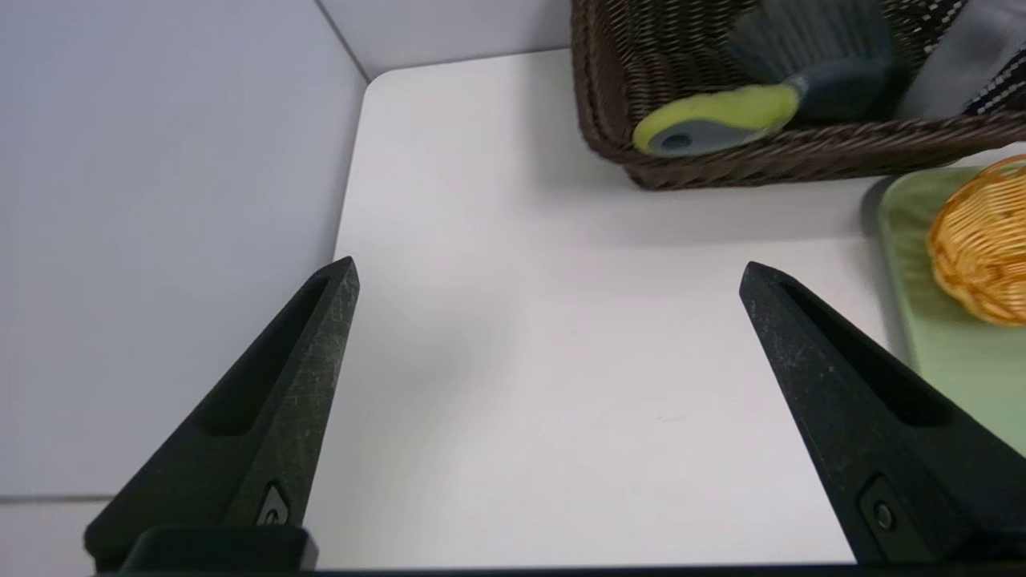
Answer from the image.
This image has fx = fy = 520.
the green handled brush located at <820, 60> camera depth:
0.32 m.
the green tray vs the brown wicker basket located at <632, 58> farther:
The brown wicker basket.
